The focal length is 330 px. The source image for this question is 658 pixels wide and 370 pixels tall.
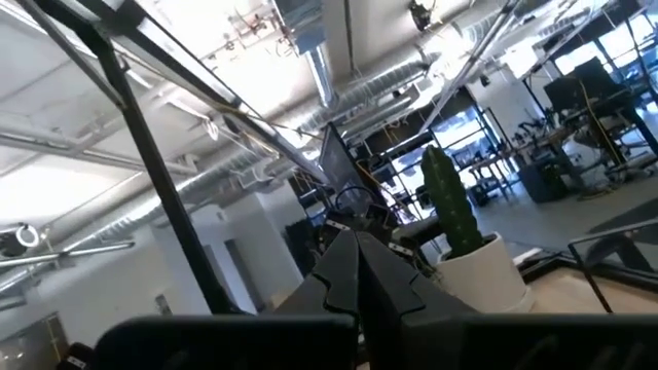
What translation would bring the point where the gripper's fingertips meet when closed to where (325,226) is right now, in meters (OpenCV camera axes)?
(-0.011, 0.057, 0.532)

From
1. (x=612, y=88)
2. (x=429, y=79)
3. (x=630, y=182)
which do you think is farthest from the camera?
(x=429, y=79)

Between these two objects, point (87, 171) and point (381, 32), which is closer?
point (87, 171)

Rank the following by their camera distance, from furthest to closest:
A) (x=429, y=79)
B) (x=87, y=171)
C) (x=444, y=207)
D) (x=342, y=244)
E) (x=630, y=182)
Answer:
1. (x=429, y=79)
2. (x=630, y=182)
3. (x=87, y=171)
4. (x=444, y=207)
5. (x=342, y=244)

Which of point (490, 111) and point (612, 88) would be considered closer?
point (612, 88)

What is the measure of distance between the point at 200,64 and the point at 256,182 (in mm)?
3450

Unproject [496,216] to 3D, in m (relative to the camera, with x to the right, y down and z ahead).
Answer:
(2.590, 0.444, 5.025)

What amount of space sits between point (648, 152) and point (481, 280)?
4945 millimetres

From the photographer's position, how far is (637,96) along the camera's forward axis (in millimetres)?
4061

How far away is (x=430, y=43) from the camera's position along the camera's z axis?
4453 mm

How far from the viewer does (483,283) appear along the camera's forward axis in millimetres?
609

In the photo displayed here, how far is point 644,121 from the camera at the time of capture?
4.035m

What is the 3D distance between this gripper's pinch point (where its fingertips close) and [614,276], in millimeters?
651

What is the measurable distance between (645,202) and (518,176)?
2000 millimetres

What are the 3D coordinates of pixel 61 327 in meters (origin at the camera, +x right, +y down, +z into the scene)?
(-3.294, 1.748, 4.100)

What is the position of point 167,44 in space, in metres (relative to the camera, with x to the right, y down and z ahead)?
(-0.799, -0.718, 1.663)

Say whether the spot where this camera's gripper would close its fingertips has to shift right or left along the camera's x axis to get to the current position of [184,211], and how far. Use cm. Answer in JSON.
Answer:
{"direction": "left", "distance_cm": 32.9}

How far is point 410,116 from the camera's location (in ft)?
17.879

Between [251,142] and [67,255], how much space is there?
277.0 cm

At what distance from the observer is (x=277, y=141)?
3898 mm

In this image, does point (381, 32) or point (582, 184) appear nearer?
point (381, 32)

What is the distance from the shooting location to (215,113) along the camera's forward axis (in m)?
3.775

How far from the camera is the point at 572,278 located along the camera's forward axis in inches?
24.36

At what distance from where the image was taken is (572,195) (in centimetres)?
427.4

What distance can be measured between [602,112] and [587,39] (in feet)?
4.265

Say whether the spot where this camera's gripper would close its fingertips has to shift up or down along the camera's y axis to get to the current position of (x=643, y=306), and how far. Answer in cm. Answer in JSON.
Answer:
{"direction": "down", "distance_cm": 14.5}

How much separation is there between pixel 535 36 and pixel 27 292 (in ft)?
25.628
